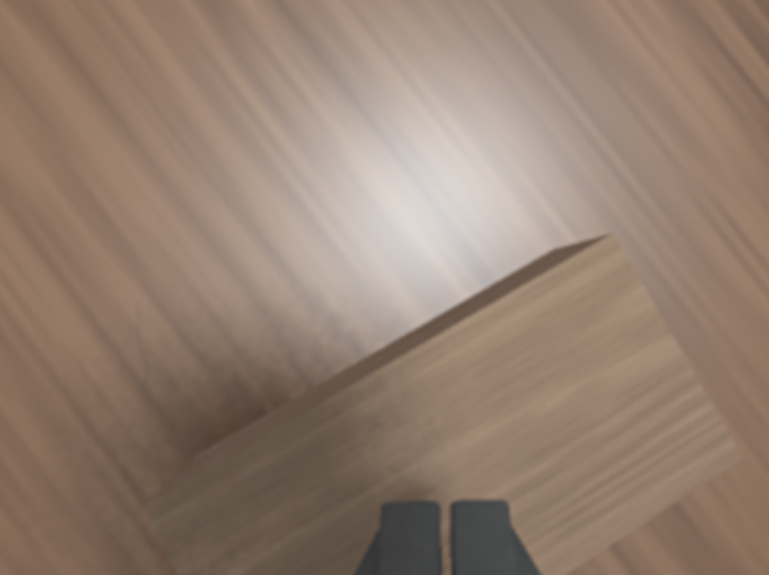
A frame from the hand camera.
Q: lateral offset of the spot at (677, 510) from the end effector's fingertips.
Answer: right: 0.052 m
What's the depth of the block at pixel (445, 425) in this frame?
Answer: about 0.132 m
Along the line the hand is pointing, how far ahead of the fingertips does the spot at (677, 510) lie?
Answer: about 0.072 m
